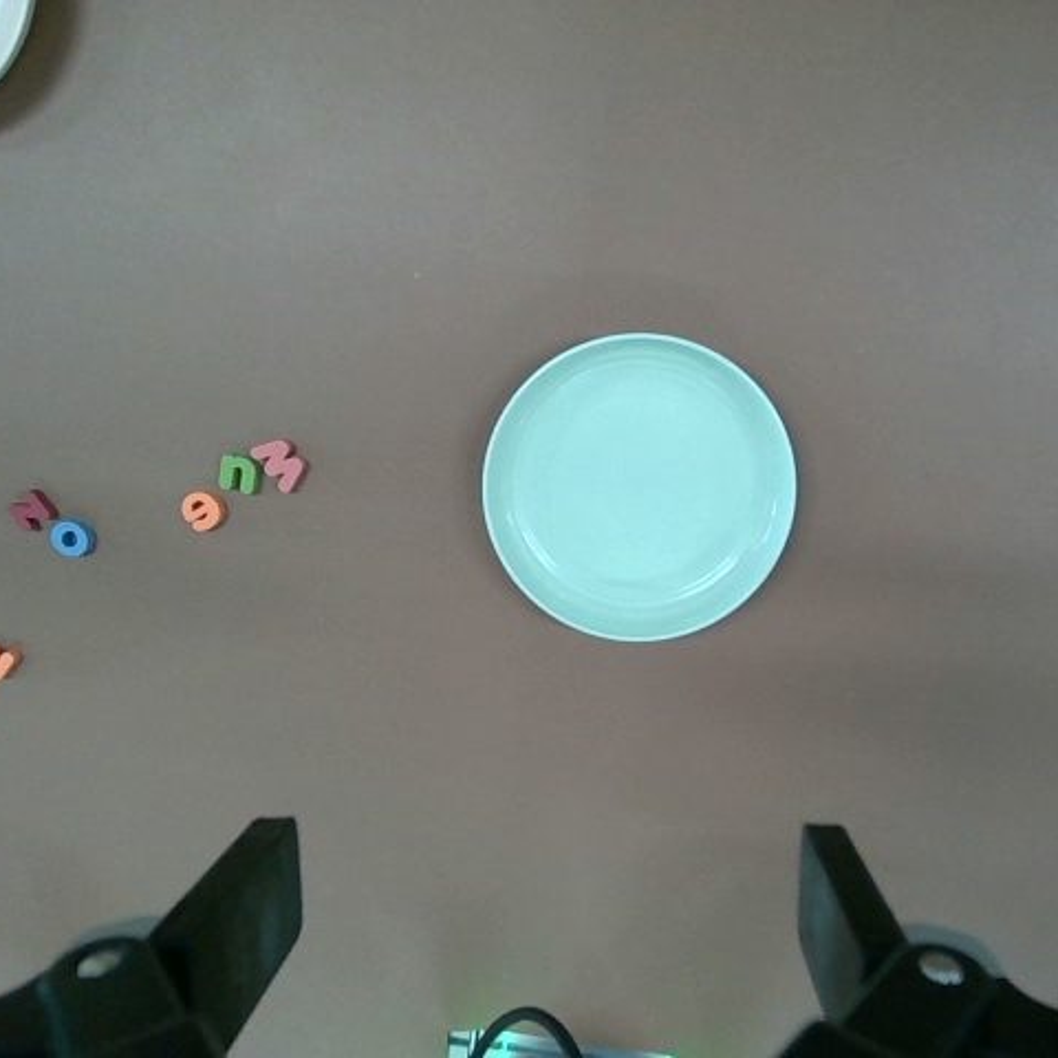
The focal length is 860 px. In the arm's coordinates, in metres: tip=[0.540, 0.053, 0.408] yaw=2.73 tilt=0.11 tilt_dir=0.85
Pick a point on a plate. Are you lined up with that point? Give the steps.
Plate: pixel (640, 457)
Spot straight below the gripper: (610, 489)
Offset right in the picture ≈ 0.019 m
Offset up in the picture ≈ 0.020 m
Picture right, in the arm's axes = (cos(yaw), sin(yaw)) = (cos(2.73), sin(2.73)) = (-0.916, 0.400)
Picture up, in the arm's axes = (-sin(yaw), cos(yaw)) = (-0.400, -0.916)
Move = offset right × picture right + offset up × picture up = 0.019 × (-0.916, 0.400) + 0.020 × (-0.400, -0.916) = (-0.025, -0.011) m
New position = tip + move = (0.540, 0.053) + (-0.025, -0.011) = (0.515, 0.042) m
Distance to move = √((-0.025)² + (-0.011)²) = 0.027 m
Lined up (within 0.02 m)? 0.027 ≥ 0.02, so no
